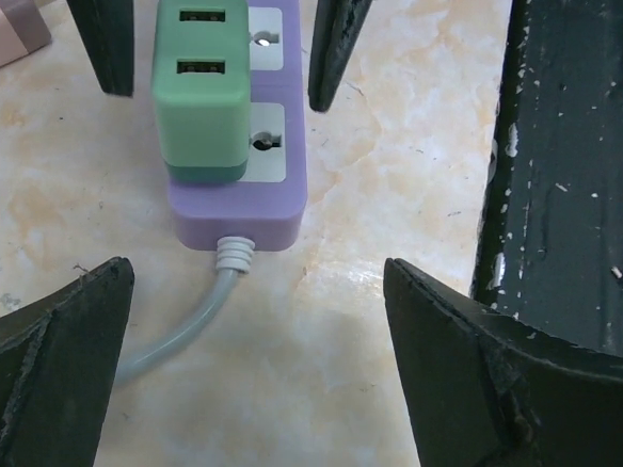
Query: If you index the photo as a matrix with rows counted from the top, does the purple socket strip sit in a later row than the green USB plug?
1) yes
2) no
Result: 1
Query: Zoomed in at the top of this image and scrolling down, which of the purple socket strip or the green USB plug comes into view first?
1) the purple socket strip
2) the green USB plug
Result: 2
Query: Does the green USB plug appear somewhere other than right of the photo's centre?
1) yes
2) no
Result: 1
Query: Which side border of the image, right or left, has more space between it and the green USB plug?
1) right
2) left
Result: 1
